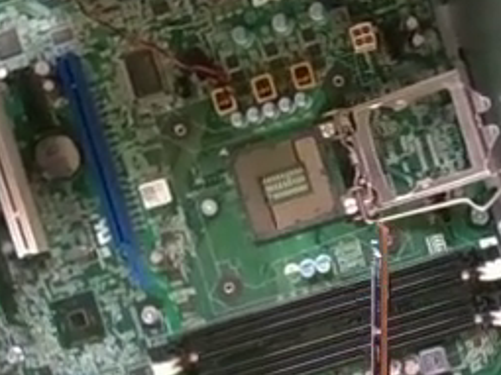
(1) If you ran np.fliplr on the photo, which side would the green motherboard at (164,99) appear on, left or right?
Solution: right
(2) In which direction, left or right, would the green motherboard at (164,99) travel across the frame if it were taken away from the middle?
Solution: left
